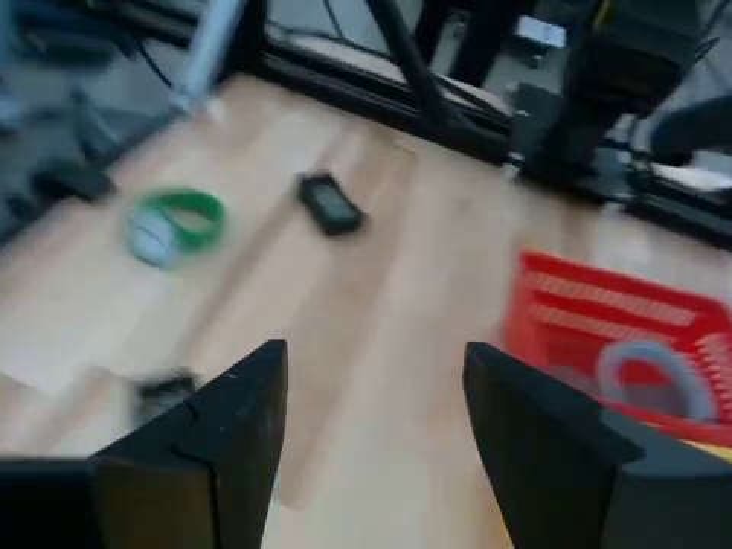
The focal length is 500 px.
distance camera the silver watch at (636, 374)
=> 33.5 cm.
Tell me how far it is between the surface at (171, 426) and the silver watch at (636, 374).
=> 34.0 cm.
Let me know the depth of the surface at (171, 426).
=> 6.5 cm.
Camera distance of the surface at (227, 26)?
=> 47.3 cm.
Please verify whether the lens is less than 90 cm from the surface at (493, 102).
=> Yes.
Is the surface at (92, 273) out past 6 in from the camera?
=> Yes.
